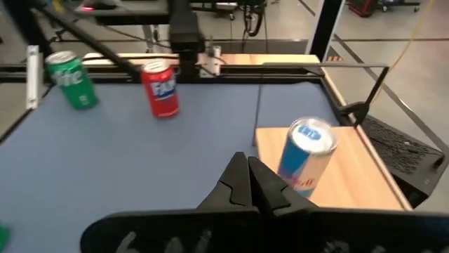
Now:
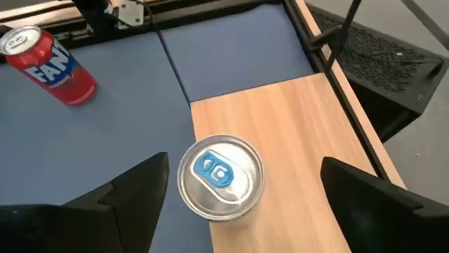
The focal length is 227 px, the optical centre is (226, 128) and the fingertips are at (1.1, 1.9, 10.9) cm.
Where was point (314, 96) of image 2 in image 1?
[347, 141]
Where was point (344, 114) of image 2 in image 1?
[371, 160]
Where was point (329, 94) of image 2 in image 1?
[358, 142]
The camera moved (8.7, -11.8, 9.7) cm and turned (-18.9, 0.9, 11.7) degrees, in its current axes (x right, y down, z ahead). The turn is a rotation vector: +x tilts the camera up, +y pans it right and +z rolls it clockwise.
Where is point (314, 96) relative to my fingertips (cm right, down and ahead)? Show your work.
In image 1: (347, 141)
Lens distortion: small
Corrected for the turn = (347, 141) rotated by (18.9, -0.9, -11.7) degrees = (341, 39)
Parallax in y = 39 - 96 = -57 px
Pixels from centre = 39 - 128 = -89 px
Depth = (focal length * move down - pixels from centre * move ahead) / parallax = (227 * (-11.8) - (-89) * 9.7) / (-57) = (-2678.6 - (-863.3)) / (-57) = -1815.3 / (-57) = 31.8 cm
Right of the camera = (x - centre x) * depth / focal length = (314 - 226) * 31.8 / 227 = 12.3 cm
Down from the camera = (y - centre y) * depth / focal length = (96 - 128) * 31.8 / 227 = -4.5 cm
From the fingertips = (right, down, depth) - fingertips = (12.3, -4.5, 31.8) - (1.1, 1.9, 10.9) = (11.2, -6.4, 20.9) cm
Is that point where the fingertips would close? no
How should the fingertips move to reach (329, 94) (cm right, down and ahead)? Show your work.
In image 1: (358, 142)
Lens distortion: small
Corrected for the turn = (358, 142) rotated by (18.9, -0.9, -11.7) degrees = (353, 38)
Parallax in y = 38 - 94 = -56 px
Pixels from centre = 38 - 128 = -90 px
Depth = (focal length * move down - pixels from centre * move ahead) / parallax = (227 * (-11.8) - (-90) * 9.7) / (-56) = (-2678.6 - (-873)) / (-56) = -1805.6 / (-56) = 32.2 cm
Right of the camera = (x - centre x) * depth / focal length = (329 - 226) * 32.2 / 227 = 14.6 cm
Down from the camera = (y - centre y) * depth / focal length = (94 - 128) * 32.2 / 227 = -4.8 cm
From the fingertips = (right, down, depth) - fingertips = (14.6, -4.8, 32.2) - (1.1, 1.9, 10.9) = (13.5, -6.7, 21.3) cm
Is that point where the fingertips would close? no
